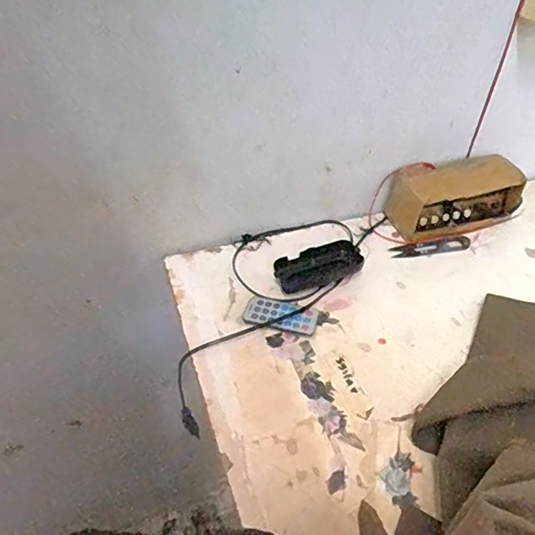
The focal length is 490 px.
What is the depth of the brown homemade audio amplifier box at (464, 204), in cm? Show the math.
Opposite edges: (383, 209), (526, 184)
Real size across the view: about 20.8 cm
Size in the image = sqrt((526 - 383)^2 + (209 - 184)^2) = 145 px
Distance = focal length * real size / size in the image = 490 * 20.8 / 145 = 70.3 cm
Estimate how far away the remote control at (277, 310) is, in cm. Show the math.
Opposite edges: (244, 308), (316, 322)
Real size across the view: about 8.4 cm
Size in the image = sqrt((316 - 244)^2 + (322 - 308)^2) = 73 px
Distance = focal length * real size / size in the image = 490 * 8.4 / 73 = 56.4 cm
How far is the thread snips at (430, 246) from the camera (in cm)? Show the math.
Opposite edges: (390, 252), (470, 240)
Real size across the view: about 11.2 cm
Size in the image = sqrt((470 - 390)^2 + (252 - 240)^2) = 81 px
Distance = focal length * real size / size in the image = 490 * 11.2 / 81 = 67.8 cm
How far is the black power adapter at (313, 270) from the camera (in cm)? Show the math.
Opposite edges: (276, 279), (360, 251)
Real size across the view: about 11.2 cm
Size in the image = sqrt((360 - 276)^2 + (279 - 251)^2) = 89 px
Distance = focal length * real size / size in the image = 490 * 11.2 / 89 = 61.7 cm
